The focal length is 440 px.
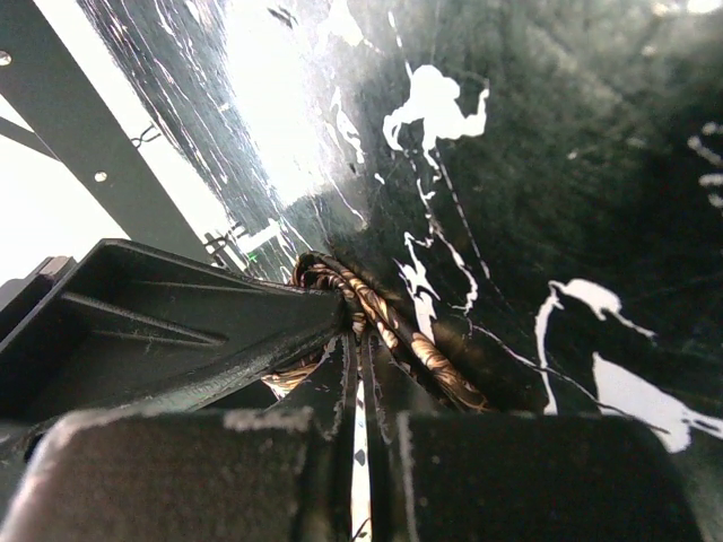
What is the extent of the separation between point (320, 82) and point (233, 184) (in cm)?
14.8

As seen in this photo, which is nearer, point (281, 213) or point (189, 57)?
point (189, 57)

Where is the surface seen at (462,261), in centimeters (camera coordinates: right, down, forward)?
(1.6, -0.2, 7.3)

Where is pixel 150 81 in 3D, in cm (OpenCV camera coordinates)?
(-11.1, -10.0, 22.6)

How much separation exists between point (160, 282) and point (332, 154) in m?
0.084

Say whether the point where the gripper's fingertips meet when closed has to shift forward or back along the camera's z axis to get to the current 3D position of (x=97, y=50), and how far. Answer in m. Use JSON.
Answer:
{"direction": "forward", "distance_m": 0.153}

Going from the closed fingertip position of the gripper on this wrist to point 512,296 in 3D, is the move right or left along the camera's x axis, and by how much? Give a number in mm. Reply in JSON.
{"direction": "right", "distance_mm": 24}

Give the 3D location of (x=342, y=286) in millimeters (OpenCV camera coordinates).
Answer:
(-7, 3, 140)

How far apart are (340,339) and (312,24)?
86 mm

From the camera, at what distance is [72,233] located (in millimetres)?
360

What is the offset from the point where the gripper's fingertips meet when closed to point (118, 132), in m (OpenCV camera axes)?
(-0.189, -0.129, 0.187)

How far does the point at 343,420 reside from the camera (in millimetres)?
74

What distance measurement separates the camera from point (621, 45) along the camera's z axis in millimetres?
33

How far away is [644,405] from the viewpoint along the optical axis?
0.057 m

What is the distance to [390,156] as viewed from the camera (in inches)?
2.81

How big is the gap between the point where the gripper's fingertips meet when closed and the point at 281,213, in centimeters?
5.4

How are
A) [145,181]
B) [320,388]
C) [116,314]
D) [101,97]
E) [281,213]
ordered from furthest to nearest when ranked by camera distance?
[145,181], [101,97], [281,213], [116,314], [320,388]

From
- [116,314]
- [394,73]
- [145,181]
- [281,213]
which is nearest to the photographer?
[394,73]

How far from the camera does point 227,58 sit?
4.18 inches

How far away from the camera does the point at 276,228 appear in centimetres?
19.1

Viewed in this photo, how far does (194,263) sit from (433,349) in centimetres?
7.9

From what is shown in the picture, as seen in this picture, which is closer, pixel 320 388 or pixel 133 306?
pixel 320 388

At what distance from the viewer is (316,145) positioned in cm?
9.4

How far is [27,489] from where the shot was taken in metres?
0.031

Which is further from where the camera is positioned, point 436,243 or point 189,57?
point 189,57

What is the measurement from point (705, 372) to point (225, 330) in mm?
113

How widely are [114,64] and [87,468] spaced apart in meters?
0.359
